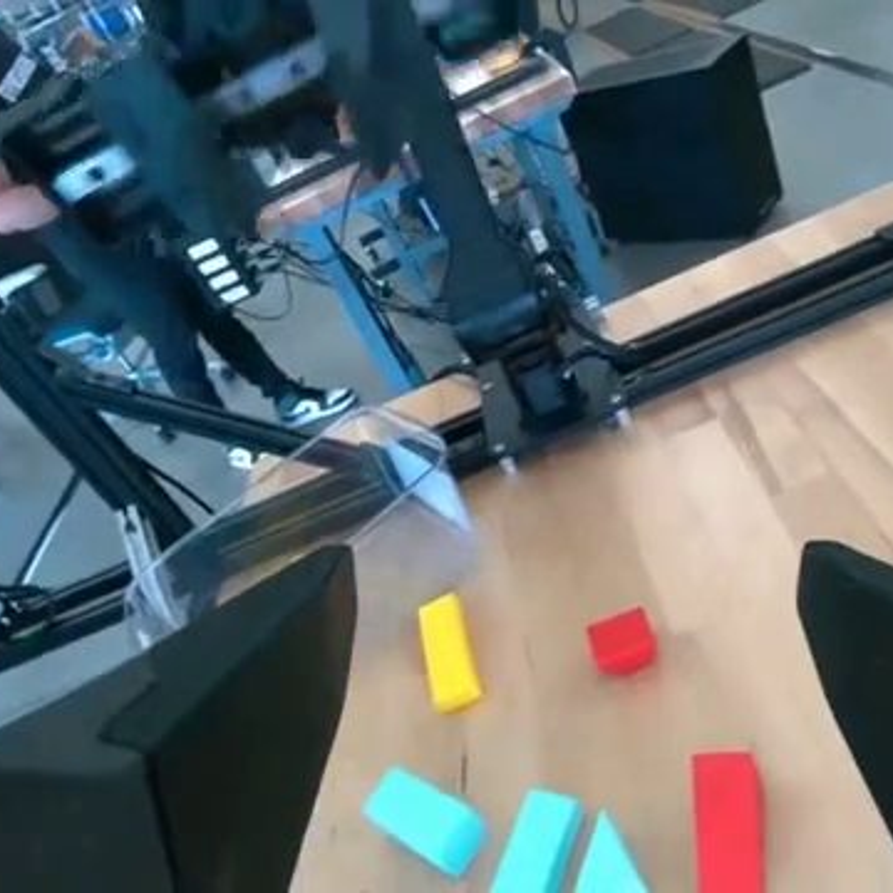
**Question:** If the mint-green block at pixel (427,819) were moved to the opposite side of the gripper, would it then be to the left of the gripper from the camera's view?
**Answer:** No.

**Question:** To approach the red block at pixel (730,804) from its side facing away from the gripper, should you come in from the right or left, in the camera's view?
**Answer:** Right.

**Question:** Which is horizontally closer to the right edge of the image, the mint-green block at pixel (427,819) or the red block at pixel (730,804)?
**Answer:** The red block.

